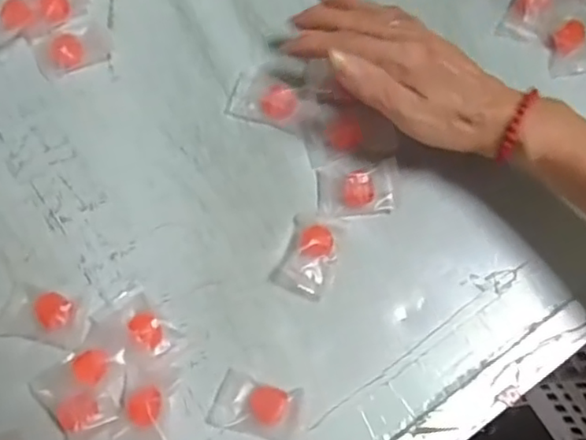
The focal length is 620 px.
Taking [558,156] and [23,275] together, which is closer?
[558,156]

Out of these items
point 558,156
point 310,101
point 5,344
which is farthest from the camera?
point 310,101

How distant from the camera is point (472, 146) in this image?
35.4cm

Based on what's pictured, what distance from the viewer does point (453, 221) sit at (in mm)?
395

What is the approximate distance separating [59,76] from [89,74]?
20mm

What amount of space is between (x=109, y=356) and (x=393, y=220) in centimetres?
19.1

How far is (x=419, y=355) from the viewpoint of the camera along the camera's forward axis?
37.3cm

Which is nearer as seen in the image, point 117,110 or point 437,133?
point 437,133

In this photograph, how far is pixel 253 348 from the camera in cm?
37.3

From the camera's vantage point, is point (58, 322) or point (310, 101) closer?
point (58, 322)

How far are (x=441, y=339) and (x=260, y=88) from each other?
19.9cm

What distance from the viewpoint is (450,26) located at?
448 mm

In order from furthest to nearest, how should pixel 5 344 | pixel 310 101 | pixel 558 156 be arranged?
1. pixel 310 101
2. pixel 5 344
3. pixel 558 156

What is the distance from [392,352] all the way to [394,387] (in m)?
0.020

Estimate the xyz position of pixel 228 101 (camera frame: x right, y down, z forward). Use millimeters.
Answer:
(-43, -80, 417)

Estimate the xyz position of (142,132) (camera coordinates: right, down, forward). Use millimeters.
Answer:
(-100, -59, 411)

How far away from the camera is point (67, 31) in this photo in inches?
16.69

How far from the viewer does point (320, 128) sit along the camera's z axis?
40.8 centimetres

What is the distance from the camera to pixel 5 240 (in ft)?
1.269

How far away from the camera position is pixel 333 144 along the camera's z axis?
405mm

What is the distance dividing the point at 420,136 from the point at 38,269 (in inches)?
9.66

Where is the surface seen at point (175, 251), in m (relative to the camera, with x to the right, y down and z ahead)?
(-0.075, 0.020, 0.391)

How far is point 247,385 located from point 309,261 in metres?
0.082
